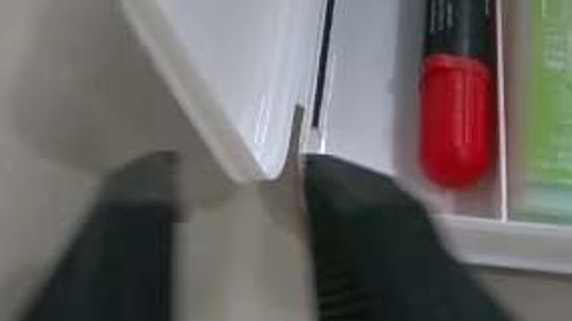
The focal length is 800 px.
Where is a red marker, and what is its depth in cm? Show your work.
Pixel: (454, 25)
Edge pixels: (424, 17), (494, 17)
Size in the image = 494 - 424 = 70 px
Real size ≈ 1.9 cm
Depth = focal length × real size / size in the image = 800 × 1.9 / 70 = 21.7 cm
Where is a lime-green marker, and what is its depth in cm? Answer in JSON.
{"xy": [566, 77], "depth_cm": 20.2}
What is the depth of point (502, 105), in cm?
20.4
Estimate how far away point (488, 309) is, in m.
0.07
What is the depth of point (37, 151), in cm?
24.9
